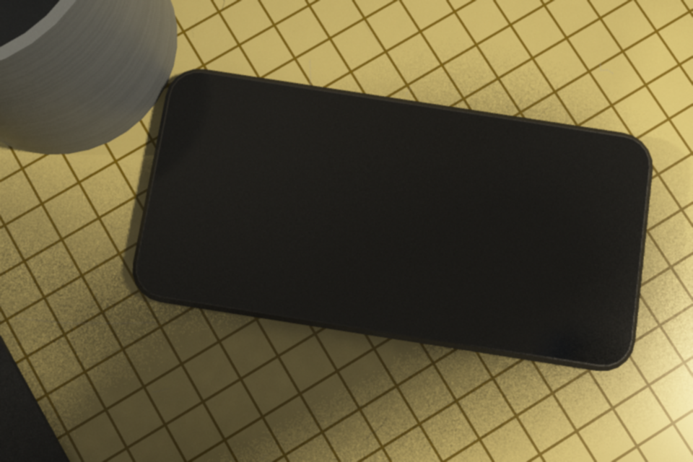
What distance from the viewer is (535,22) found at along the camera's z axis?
25.3 centimetres

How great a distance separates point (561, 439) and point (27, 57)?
0.614 ft

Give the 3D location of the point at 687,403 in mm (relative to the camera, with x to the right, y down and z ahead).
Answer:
(108, 54, 236)

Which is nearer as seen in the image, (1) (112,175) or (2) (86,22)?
(2) (86,22)

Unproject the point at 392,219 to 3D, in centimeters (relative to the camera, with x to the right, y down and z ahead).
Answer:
(1.4, -0.4, 23.5)

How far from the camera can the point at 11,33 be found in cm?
24.8

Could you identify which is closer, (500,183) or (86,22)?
(86,22)

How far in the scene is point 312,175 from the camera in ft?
0.78

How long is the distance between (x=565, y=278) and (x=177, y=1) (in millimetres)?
157

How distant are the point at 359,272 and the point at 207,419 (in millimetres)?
66

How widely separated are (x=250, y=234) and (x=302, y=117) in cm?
4.1

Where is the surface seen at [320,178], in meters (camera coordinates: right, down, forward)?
(-0.008, -0.017, 0.237)

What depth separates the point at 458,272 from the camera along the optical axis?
9.18 inches

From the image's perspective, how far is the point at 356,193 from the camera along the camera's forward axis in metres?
0.24

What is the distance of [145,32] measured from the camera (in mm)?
217

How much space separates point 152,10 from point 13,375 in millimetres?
121

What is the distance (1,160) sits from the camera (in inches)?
9.68

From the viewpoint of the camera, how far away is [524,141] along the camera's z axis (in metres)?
0.24

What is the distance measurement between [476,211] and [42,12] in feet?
0.52

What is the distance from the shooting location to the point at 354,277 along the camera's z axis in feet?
0.76
